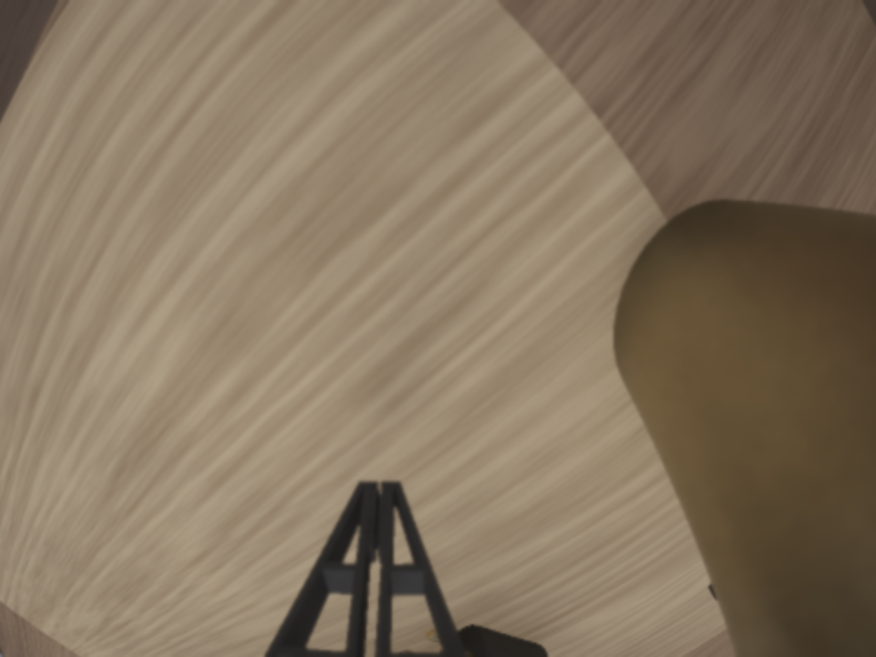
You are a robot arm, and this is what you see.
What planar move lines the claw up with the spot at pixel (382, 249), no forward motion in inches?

0.1 inches to the right, 2.2 inches up.

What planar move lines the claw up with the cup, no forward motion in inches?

2.1 inches to the right, 2.3 inches up.

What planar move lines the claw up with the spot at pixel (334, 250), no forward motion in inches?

0.3 inches to the left, 2.2 inches up.

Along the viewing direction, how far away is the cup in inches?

1.4 inches.

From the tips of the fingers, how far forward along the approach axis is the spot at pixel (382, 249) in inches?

0.6 inches.

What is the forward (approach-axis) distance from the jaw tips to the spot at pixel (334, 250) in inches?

0.6 inches.

